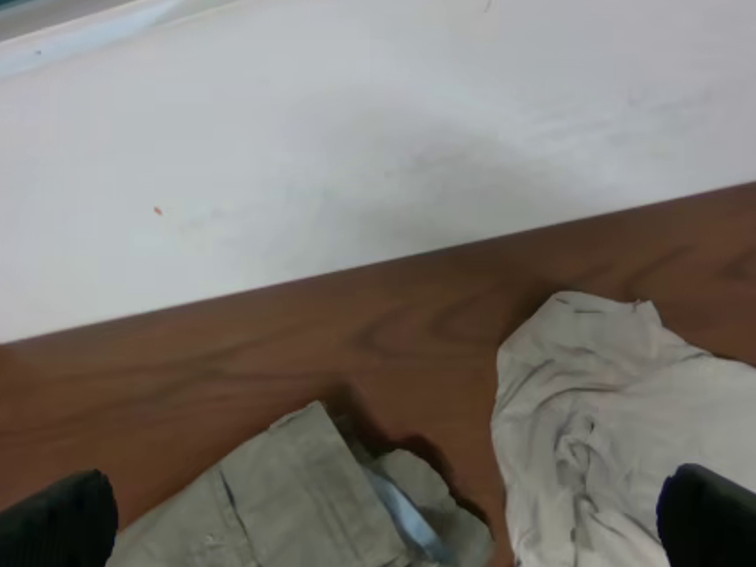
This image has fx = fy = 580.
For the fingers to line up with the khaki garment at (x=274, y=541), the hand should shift 3.6 inches to the left.
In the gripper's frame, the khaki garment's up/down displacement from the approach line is 12.1 inches down.
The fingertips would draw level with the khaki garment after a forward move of 10.0 inches.
